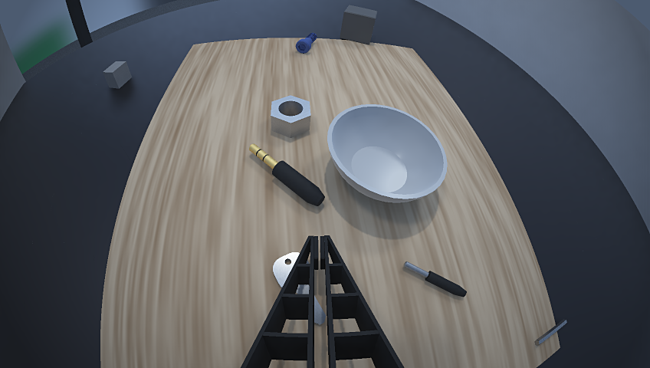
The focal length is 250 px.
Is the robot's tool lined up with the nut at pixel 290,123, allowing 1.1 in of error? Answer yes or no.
No.
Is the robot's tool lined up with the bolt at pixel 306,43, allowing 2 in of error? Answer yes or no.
No.
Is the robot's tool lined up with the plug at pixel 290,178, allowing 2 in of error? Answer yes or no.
Yes.
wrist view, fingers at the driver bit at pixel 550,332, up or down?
down
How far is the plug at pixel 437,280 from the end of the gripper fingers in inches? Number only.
3.1
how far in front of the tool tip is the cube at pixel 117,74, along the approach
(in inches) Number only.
5.9
